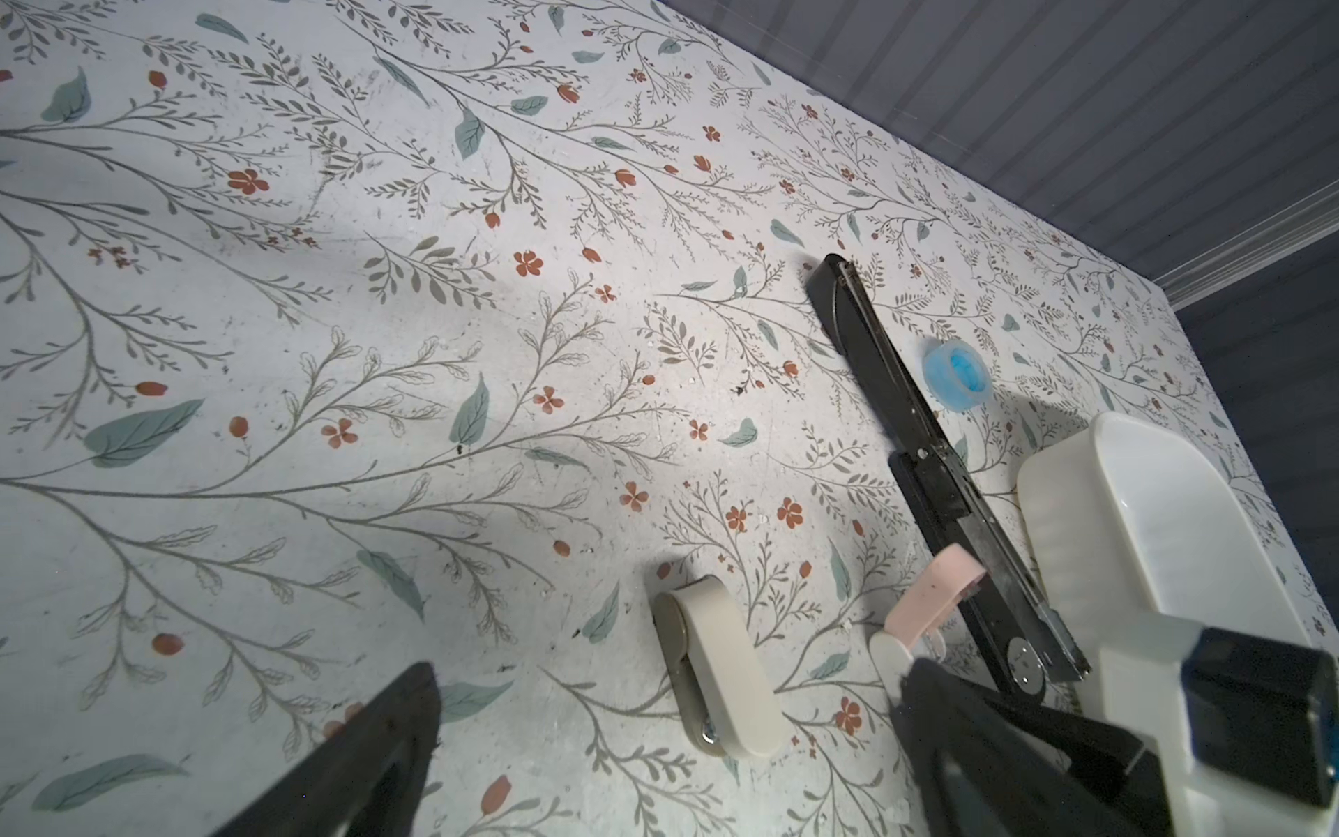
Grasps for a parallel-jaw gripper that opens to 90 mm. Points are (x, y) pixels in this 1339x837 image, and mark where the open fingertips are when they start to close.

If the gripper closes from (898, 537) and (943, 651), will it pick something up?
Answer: Yes

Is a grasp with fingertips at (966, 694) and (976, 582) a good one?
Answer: No

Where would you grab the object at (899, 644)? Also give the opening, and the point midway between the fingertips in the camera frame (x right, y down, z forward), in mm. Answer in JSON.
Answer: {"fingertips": [[898, 528], [945, 663]], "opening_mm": 59, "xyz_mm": [123, 80, 230]}

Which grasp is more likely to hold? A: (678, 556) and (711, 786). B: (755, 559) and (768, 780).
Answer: A

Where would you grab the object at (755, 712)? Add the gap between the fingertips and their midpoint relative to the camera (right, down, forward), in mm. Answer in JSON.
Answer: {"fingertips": [[658, 739], [741, 591]], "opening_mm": 69, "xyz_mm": [14, 98, 206]}

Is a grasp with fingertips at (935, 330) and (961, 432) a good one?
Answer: Yes

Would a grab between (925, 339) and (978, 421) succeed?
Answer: Yes

